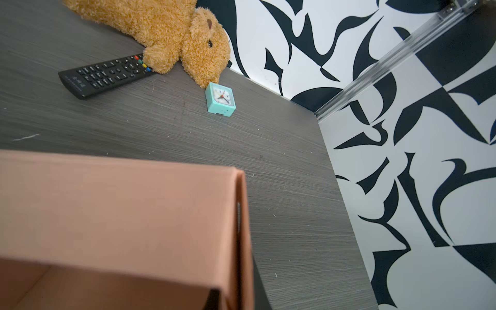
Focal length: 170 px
Prompt: Which way does the black remote control travel if it's shoved inward, toward the photo's middle, left or right?
Response: right

Prompt: As a diptych made by cutting this image in two, which panel omits the black remote control, right or left?
Response: right

